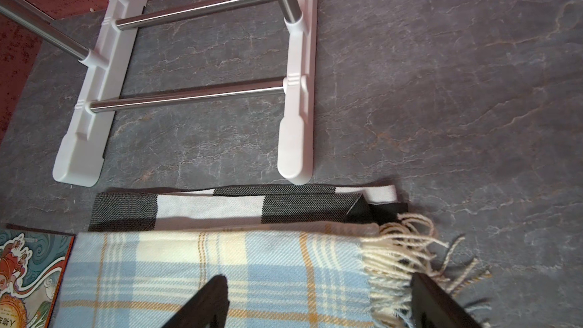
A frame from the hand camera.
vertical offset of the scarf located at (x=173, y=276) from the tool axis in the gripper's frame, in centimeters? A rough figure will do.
15 cm down.

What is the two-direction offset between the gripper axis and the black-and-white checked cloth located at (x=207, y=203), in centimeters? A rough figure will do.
15 cm to the left / 10 cm down.

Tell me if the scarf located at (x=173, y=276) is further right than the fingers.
Nope.

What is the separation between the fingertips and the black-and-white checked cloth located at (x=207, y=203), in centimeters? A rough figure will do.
About 26 cm.

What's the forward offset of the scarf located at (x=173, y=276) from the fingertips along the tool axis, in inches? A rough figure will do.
About 5 in.

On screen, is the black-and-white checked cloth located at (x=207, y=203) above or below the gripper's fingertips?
Above.

